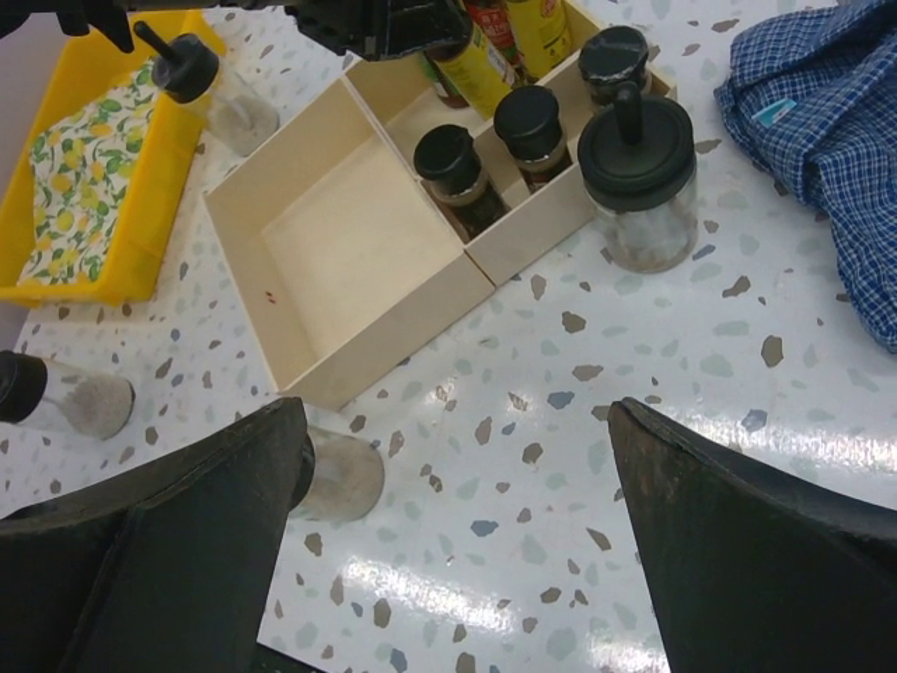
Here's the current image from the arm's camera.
Sideways move to line up with the black knobbed lid @ (637, 146), please. I need it in cm.
=> right by 9.7 cm
How far does the yellow label @ (540, 27) sit from the gripper fingertips? I need it in cm.
=> 34.2 cm
Relative to my gripper, is the pale wooden divided box @ (353, 269) on the left or the right?
=> left
What forward advance puts the fingertips level with the pale wooden divided box @ (353, 269)? I need it in cm.
=> 28.6 cm
How much reach is still needed along the approach axis to get level with the black knobbed lid @ (637, 146)? I need it in cm.
=> 19.1 cm
